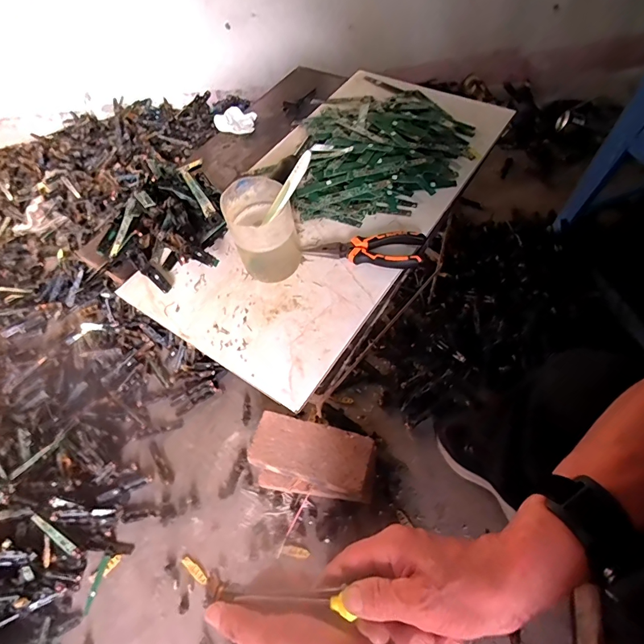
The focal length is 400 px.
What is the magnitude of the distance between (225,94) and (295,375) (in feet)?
3.950

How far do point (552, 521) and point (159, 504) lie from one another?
2.435ft

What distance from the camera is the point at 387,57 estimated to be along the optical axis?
1200 millimetres

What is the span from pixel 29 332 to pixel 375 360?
2.803 ft

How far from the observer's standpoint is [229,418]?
86.3 centimetres

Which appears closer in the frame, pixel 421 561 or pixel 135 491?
pixel 421 561

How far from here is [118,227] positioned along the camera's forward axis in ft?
1.880

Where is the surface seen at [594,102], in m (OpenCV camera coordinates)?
(0.672, -0.542, 0.991)

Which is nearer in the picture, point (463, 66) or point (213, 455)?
point (213, 455)

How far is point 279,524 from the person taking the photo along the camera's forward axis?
0.743 meters

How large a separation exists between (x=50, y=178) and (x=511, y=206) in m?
1.342

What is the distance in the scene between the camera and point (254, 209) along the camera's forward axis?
0.479 meters

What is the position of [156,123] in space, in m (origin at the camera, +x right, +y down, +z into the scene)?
(-0.531, -0.639, 1.292)

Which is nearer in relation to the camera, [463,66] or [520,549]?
[520,549]

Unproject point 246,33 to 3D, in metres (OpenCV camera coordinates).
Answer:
(-0.219, -0.838, 1.166)

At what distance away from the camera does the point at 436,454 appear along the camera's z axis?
0.781 metres

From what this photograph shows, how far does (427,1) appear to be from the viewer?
3.565 feet

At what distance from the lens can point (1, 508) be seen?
73.5 cm

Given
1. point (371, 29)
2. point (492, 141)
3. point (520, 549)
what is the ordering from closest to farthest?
point (520, 549), point (492, 141), point (371, 29)

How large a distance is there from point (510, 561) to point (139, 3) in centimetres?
147.9

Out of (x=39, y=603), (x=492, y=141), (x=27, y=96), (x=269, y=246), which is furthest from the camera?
(x=27, y=96)

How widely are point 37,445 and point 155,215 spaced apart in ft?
1.958

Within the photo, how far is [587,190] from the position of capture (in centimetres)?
73.9
